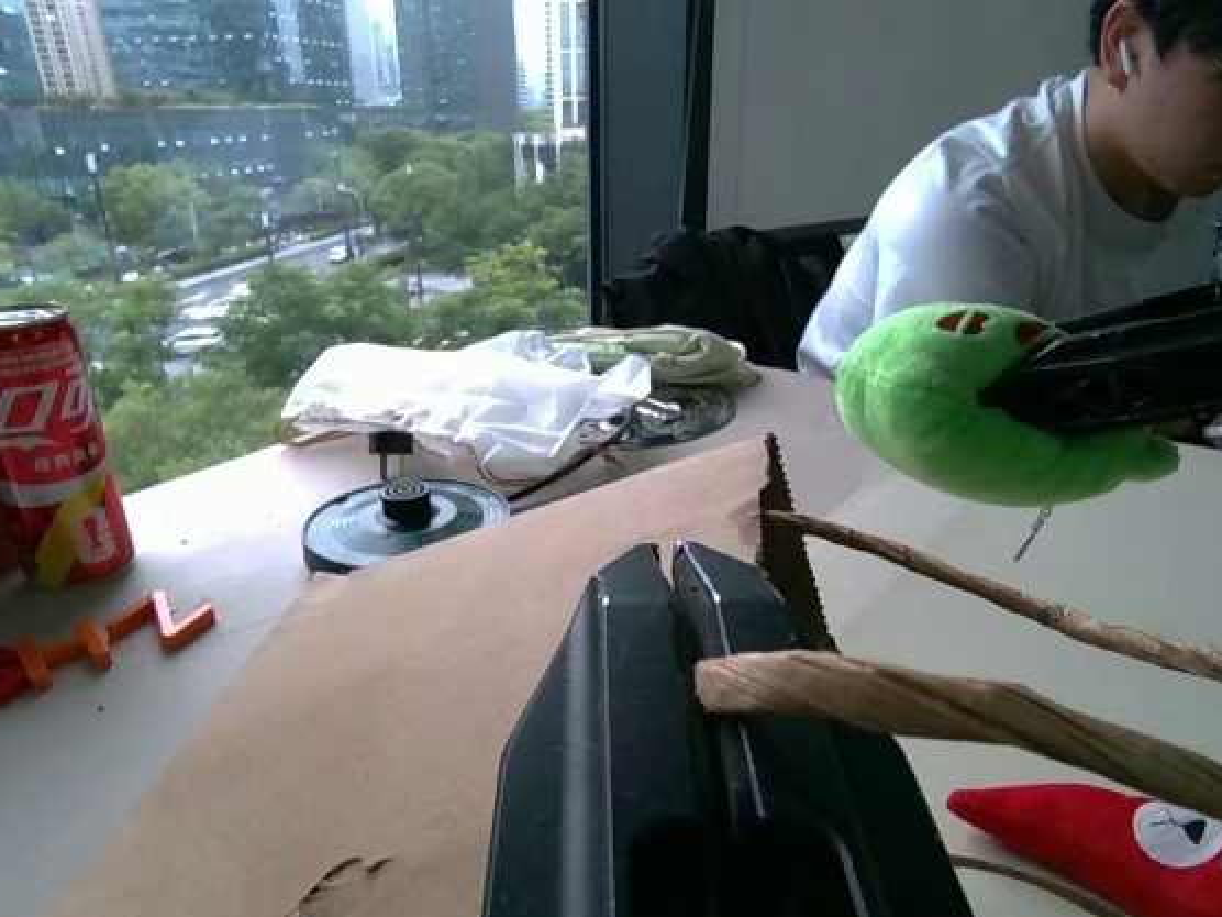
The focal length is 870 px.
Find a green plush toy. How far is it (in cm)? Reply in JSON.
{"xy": [913, 379], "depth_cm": 23.8}
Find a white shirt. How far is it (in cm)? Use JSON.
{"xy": [1001, 214], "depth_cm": 83.4}
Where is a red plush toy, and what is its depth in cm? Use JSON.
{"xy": [1205, 880], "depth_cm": 24.0}
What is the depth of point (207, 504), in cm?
56.8
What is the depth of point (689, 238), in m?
0.915
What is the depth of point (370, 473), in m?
0.589
